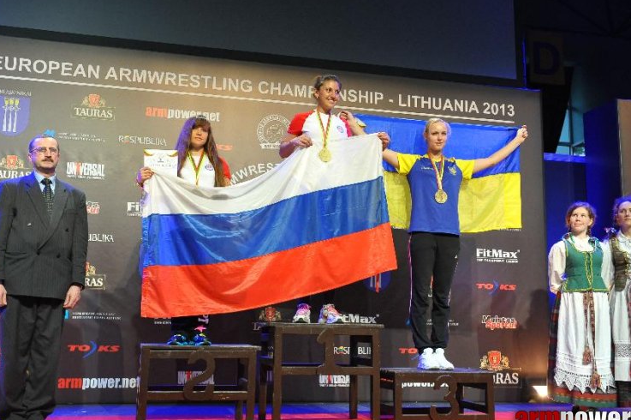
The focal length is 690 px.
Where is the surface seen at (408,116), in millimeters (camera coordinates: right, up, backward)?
(776, 780, -5756)

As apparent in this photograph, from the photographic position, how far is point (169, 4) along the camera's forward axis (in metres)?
5.58

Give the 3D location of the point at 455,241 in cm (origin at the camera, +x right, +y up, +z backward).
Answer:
(90, -20, -447)

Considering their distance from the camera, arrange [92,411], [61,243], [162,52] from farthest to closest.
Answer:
[162,52] > [92,411] > [61,243]

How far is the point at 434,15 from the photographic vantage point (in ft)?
20.2

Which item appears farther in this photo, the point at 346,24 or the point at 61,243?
the point at 346,24

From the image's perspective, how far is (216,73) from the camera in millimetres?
5399

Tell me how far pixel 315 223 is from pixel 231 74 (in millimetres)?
1745

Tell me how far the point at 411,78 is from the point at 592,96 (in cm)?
471

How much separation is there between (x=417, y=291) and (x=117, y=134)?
2.51 meters

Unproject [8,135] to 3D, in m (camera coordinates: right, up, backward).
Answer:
(-2.20, 0.53, -4.96)

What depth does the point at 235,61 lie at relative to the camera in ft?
17.9

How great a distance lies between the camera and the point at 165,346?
379 cm

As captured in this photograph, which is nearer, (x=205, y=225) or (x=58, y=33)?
(x=205, y=225)

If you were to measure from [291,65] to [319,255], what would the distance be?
1964 mm

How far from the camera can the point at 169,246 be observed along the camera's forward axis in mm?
4071

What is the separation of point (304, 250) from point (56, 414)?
73.1 inches

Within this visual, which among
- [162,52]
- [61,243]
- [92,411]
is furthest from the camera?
[162,52]

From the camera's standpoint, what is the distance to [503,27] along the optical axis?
20.7 ft

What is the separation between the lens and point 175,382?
5.03 m

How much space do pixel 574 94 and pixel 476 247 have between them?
4.75m

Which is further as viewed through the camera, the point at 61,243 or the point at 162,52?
the point at 162,52

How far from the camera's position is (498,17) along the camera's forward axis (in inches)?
248
